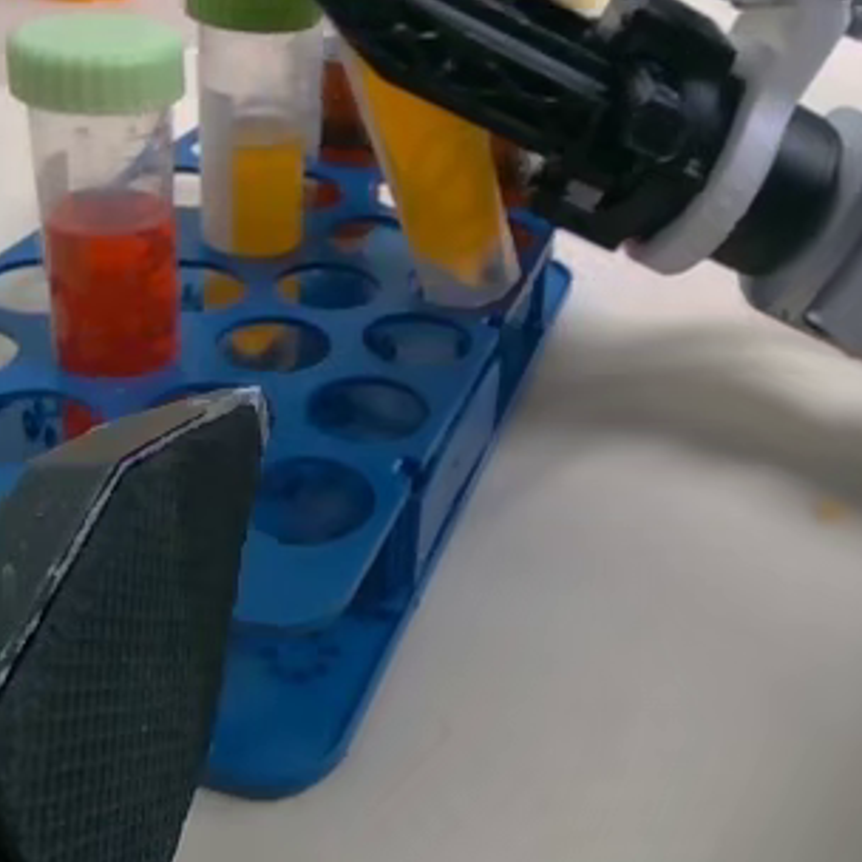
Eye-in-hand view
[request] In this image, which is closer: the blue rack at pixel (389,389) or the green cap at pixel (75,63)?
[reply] the green cap
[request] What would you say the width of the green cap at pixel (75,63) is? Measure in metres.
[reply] 0.03 metres
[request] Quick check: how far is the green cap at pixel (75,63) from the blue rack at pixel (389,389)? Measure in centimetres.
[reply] 10 centimetres
